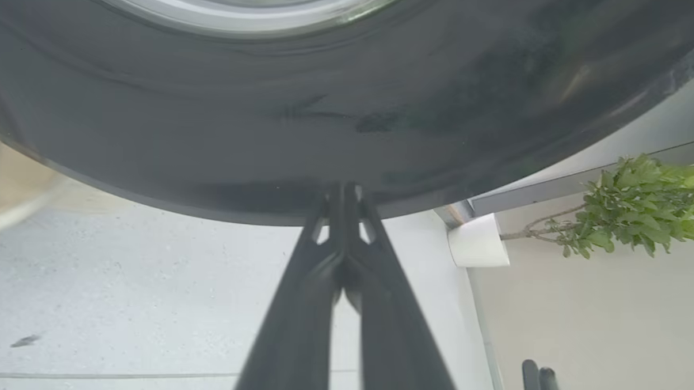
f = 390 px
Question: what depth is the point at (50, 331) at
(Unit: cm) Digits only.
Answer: 48.7

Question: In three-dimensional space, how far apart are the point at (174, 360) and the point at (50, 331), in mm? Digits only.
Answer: 203

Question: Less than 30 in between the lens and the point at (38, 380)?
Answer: yes

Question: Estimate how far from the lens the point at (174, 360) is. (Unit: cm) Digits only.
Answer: 64.5

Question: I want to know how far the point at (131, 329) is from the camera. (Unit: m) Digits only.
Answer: 0.588

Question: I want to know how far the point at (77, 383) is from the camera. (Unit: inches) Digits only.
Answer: 19.8

